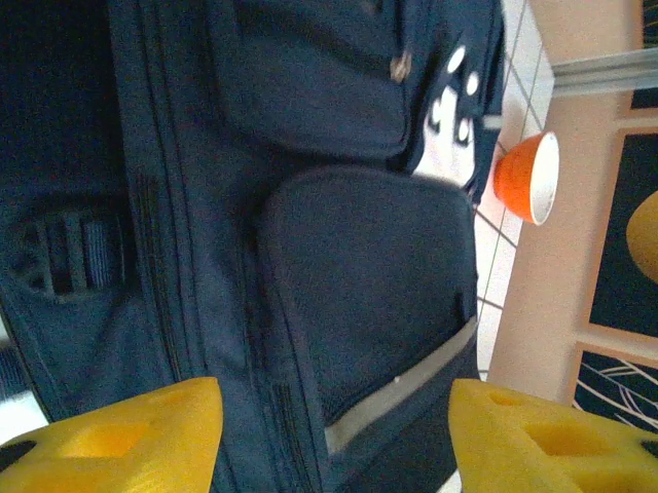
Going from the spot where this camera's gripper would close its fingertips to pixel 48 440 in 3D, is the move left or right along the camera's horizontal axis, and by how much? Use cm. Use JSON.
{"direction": "left", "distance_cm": 4.5}

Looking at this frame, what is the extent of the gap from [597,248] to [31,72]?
725 mm

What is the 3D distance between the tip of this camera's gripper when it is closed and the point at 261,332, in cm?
6.8

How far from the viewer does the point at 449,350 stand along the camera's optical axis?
0.273 m

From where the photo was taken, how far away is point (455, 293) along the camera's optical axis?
292 millimetres

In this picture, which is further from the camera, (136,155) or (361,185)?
(361,185)

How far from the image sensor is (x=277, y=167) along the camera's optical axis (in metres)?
0.158

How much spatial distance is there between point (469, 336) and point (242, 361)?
7.87 inches

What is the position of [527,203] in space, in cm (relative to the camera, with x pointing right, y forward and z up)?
(24.2, 48.7, 5.4)

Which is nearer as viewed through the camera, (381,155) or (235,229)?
(235,229)

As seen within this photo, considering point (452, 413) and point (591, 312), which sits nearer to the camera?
point (452, 413)

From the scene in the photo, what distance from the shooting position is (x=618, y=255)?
2.017 feet

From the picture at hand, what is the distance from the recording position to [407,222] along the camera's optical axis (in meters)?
0.230

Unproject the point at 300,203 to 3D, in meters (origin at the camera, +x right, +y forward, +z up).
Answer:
(-0.010, 0.162, 0.018)

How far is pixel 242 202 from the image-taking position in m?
0.148

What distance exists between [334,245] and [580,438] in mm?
124

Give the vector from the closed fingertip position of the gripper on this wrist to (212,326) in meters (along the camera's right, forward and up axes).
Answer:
(-0.042, 0.051, 0.007)

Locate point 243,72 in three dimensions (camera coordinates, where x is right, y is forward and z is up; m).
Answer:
(-0.028, 0.137, 0.060)

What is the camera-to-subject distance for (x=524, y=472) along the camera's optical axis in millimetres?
60

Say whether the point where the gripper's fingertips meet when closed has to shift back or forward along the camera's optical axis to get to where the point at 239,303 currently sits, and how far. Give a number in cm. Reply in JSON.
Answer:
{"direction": "forward", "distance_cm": 5.7}

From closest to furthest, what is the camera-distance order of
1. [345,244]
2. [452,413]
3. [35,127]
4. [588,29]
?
[452,413] → [35,127] → [345,244] → [588,29]

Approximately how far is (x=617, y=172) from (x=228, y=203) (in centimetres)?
71.0

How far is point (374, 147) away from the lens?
19.2 cm

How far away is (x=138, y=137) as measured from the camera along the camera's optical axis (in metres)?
0.129

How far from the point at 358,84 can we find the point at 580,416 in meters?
0.153

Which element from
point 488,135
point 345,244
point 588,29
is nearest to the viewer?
point 345,244

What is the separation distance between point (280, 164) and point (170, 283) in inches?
2.38
